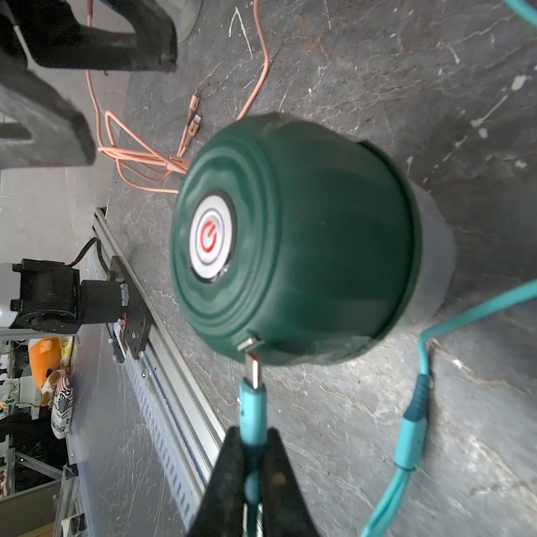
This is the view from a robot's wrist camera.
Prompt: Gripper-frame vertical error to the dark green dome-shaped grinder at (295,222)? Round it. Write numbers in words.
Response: up six centimetres

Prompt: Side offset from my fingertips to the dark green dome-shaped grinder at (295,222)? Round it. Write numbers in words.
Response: right one centimetre

